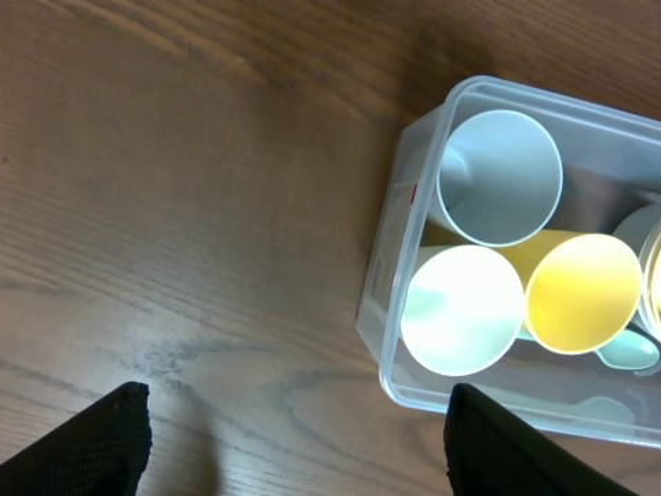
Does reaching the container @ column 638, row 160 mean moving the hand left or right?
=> right
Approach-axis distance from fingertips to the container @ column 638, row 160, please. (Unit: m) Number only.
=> 0.227
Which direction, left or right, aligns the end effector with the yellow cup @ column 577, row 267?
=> right
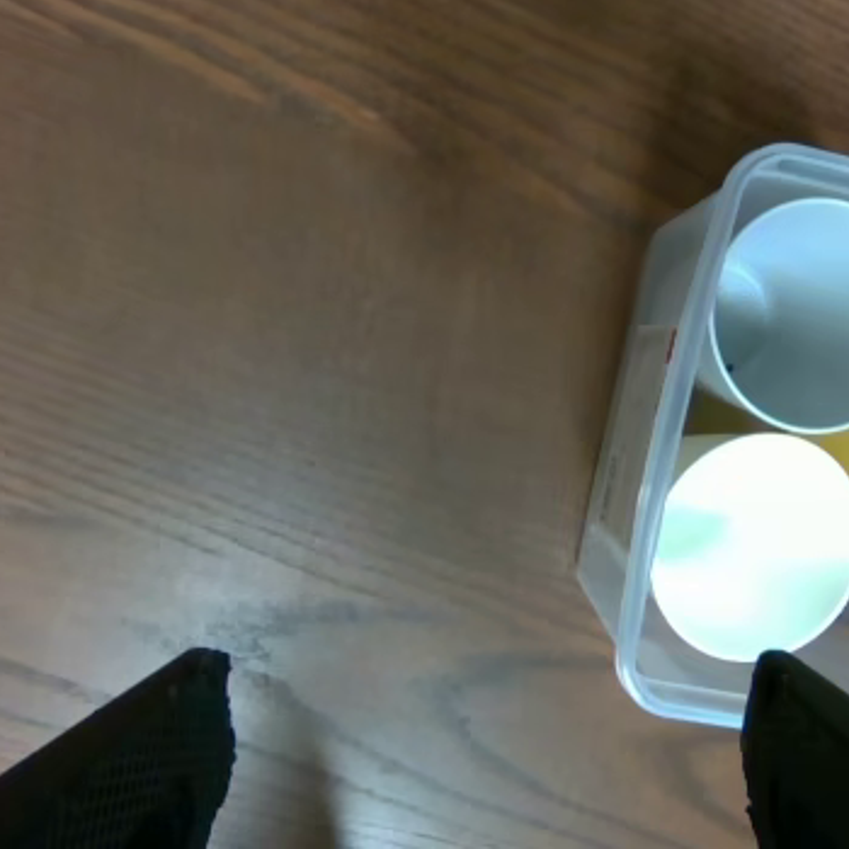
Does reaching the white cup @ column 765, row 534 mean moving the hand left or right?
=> right
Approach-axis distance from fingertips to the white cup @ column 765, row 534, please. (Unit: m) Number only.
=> 0.150
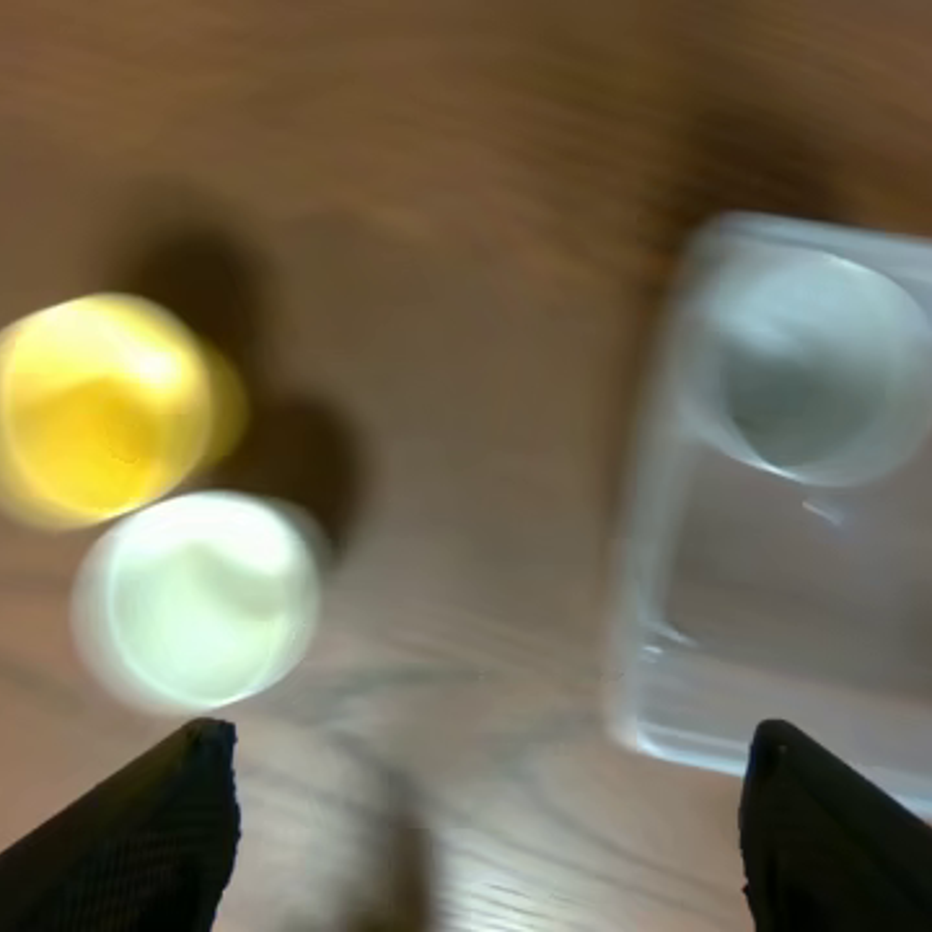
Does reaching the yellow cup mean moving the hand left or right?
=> left
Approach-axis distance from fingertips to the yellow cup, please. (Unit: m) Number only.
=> 0.243
